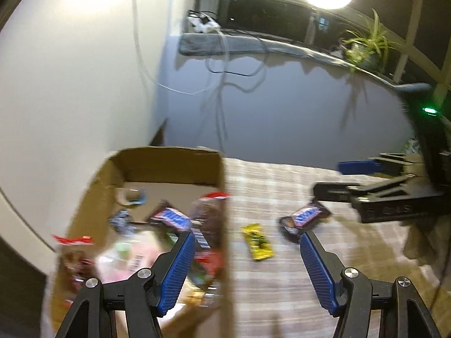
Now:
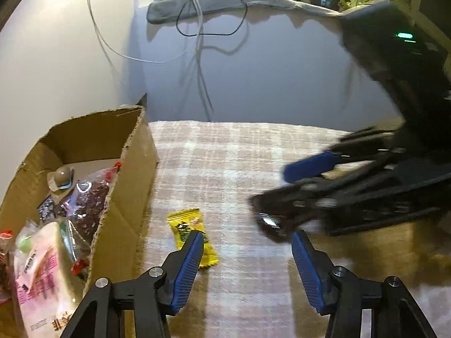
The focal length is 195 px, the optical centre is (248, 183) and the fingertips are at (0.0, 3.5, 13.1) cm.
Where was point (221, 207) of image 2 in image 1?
[271, 223]
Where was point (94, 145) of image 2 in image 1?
[165, 171]
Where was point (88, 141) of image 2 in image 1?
[159, 167]
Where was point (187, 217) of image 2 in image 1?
[252, 229]
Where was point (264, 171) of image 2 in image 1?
[293, 200]
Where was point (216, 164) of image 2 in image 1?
[262, 194]
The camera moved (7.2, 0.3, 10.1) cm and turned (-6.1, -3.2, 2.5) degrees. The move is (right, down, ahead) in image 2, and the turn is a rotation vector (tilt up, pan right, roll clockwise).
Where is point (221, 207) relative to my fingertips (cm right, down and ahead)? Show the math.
Same point in image 1: (271, 223)
Lens distortion: small
With the camera's turn undone = (271, 223) rotated by (6.1, 3.2, -2.5) degrees = (283, 201)
Shift in x = 283 - 221 = 62 px
Pixels from centre = 283 - 248 = 35 px
Depth = (focal length * move right - pixels from centre * move ahead) / shift = (195 * 7.2 - 35 * 10.1) / 62 = (1404 - 353.5) / 62 = 1050.5 / 62 = 16.9 cm
Right of the camera = (x - centre x) * depth / focal length = (221 - 248) * 16.9 / 195 = -2.3 cm
Down from the camera = (y - centre y) * depth / focal length = (207 - 183) * 16.9 / 195 = 2.1 cm
Offset = (right, down, depth) - fingertips = (-2.3, 2.1, 16.9) - (0.0, 3.5, 13.1) = (-2.3, -1.4, 3.8) cm
Between the fingers? no
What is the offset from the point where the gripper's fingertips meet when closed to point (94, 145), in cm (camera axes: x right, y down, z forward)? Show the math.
Same point in image 1: (165, 171)
Lens distortion: too large to triangulate
Depth by eye ~ 17.3 cm
Right of the camera ~ -18.1 cm
Down from the camera ~ -4.5 cm
Offset = (right, down, depth) - fingertips = (-18.1, -4.5, 17.3) - (0.0, 3.5, 13.1) = (-18.1, -8.0, 4.2) cm
Between the fingers? no
